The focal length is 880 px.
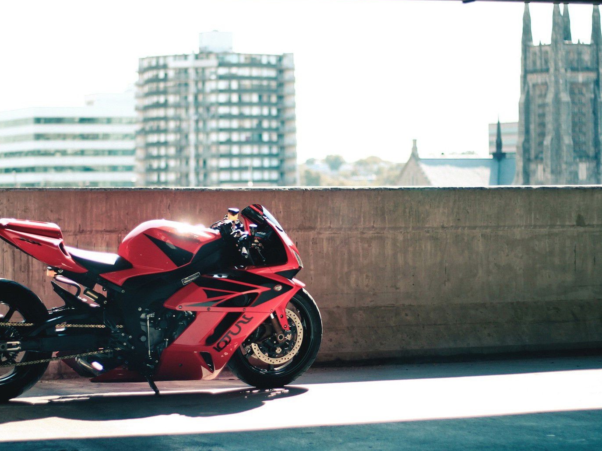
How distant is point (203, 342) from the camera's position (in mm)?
6489

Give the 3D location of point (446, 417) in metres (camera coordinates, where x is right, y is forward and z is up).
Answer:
(0.95, 5.81, -1.27)

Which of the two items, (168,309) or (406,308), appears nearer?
(168,309)

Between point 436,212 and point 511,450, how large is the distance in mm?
3796

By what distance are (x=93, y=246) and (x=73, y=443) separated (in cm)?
286

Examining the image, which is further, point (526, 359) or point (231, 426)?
point (526, 359)

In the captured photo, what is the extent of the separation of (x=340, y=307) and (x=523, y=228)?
6.78 feet

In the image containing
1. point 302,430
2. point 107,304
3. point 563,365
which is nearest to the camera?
point 302,430

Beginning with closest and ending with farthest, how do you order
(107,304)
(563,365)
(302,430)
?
(302,430) → (107,304) → (563,365)

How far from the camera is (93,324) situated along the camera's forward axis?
637cm

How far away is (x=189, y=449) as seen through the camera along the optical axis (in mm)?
4980

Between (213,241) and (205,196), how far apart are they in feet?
4.44

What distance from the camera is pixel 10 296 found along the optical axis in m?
6.31

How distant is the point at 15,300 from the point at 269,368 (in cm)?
201

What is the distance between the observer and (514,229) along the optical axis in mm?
8747

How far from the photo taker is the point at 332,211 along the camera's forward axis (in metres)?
8.24

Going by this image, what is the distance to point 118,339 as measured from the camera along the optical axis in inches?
250

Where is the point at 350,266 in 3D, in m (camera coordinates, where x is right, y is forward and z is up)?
(0.47, 8.24, -0.39)

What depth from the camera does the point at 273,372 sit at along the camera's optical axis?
685 cm

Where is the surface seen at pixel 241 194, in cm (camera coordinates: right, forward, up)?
(-54, 799, 28)

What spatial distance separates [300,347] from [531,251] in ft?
9.91

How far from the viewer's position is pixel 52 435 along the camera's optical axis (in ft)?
17.3
